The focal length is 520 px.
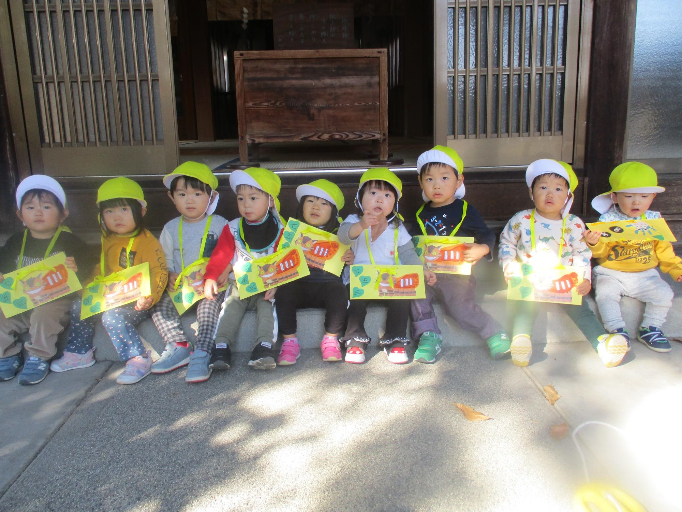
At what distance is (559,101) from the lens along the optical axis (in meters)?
3.81

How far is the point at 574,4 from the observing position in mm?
3584

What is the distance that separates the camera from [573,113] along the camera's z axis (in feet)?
12.3

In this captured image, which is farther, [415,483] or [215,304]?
[215,304]

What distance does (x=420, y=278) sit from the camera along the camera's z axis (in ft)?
9.09

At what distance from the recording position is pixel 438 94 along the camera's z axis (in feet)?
12.1

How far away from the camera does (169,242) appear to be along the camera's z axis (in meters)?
3.00

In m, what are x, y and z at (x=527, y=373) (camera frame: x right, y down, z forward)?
(0.92, 0.57, 2.55)

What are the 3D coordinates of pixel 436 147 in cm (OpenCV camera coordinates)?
(56, -63, 303)

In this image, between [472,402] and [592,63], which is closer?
[472,402]

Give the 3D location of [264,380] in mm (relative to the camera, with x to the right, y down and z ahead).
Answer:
(-375, 608, 2543)

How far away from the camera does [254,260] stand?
282 centimetres

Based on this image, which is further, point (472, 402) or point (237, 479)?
point (472, 402)

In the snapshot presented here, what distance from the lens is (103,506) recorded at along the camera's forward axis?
5.51ft

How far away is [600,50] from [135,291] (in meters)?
3.40

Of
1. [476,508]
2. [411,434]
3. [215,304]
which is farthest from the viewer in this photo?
[215,304]

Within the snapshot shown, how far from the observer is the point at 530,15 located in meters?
3.66

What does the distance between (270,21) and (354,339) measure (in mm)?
8005

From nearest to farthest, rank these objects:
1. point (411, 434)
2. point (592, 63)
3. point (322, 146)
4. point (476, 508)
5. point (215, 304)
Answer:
point (476, 508) → point (411, 434) → point (215, 304) → point (592, 63) → point (322, 146)

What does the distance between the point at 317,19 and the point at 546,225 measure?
430cm

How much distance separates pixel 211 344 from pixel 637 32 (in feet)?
11.9

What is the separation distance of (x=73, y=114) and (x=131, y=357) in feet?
6.58

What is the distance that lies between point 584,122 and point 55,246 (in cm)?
357
